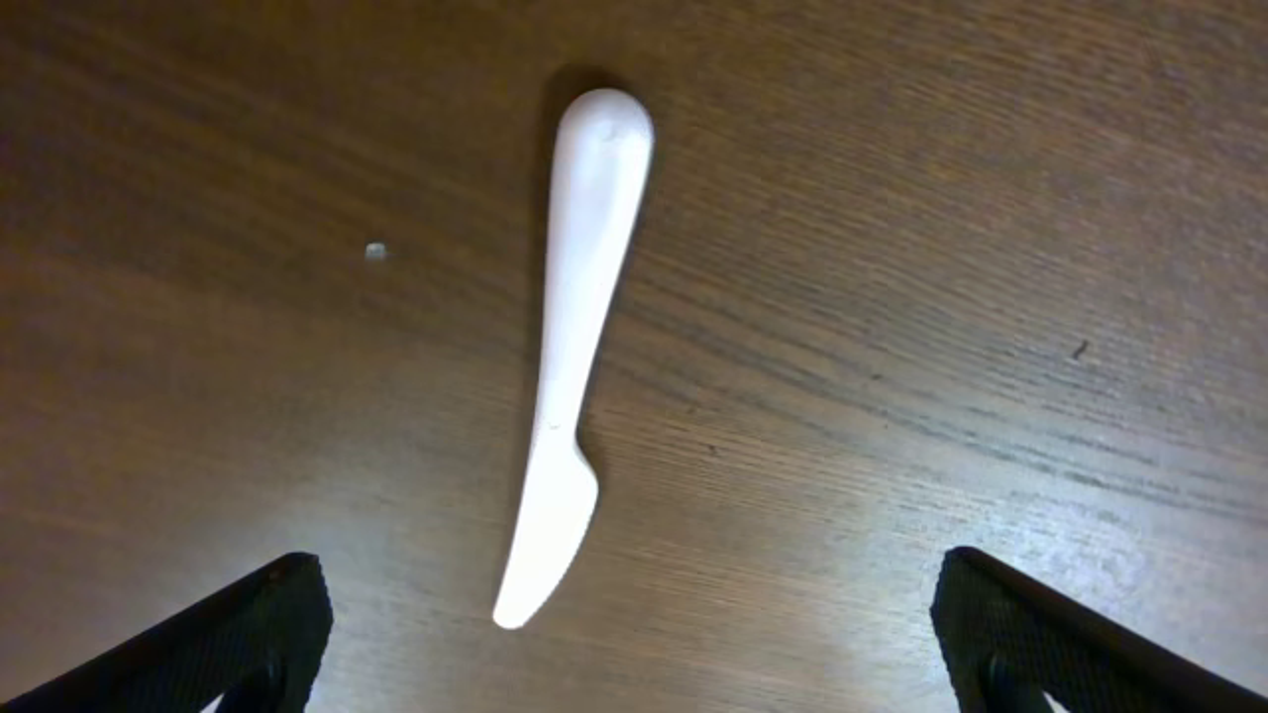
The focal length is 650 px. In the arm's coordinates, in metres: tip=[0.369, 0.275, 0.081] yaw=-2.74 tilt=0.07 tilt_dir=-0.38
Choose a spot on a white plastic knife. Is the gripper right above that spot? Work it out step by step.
White plastic knife: at (561, 397)
Where the gripper would land: (650, 350)
Offset right in the picture ≈ -0.025 m
Offset up in the picture ≈ -0.012 m
Picture right, in the arm's axes = (cos(yaw), sin(yaw)) = (cos(-2.74), sin(-2.74)) = (-0.920, -0.391)
Picture up, in the arm's axes = (-sin(yaw), cos(yaw)) = (0.391, -0.920)
Move = offset right × picture right + offset up × picture up = -0.025 × (-0.920, -0.391) + (-0.012) × (0.391, -0.920) = (0.018, 0.021) m
New position = tip + move = (0.369, 0.275) + (0.018, 0.021) = (0.387, 0.296) m
Length of the move = √(0.018² + 0.021²) = 0.028 m
Lined up (within 0.02 m)? 0.028 ≥ 0.02, so no
